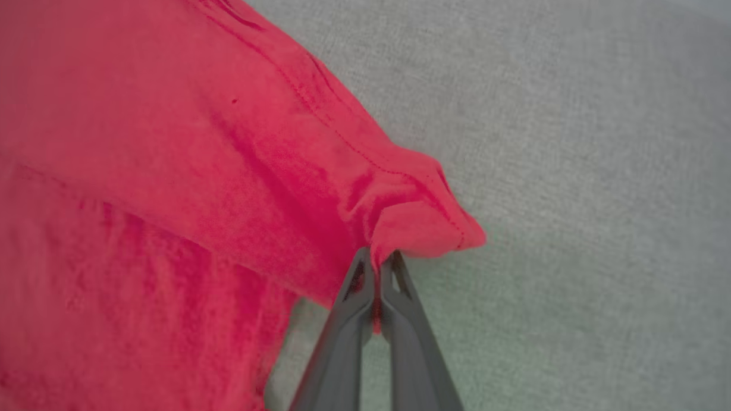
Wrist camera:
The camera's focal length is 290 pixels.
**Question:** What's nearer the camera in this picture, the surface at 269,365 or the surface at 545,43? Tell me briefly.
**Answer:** Closer: the surface at 269,365

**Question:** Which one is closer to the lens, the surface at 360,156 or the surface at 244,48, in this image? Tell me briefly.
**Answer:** Going with the surface at 360,156.

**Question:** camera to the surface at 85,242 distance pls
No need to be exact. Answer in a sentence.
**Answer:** That's 15 cm.

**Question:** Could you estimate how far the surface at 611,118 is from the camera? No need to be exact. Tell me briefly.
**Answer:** Approximately 16 cm.

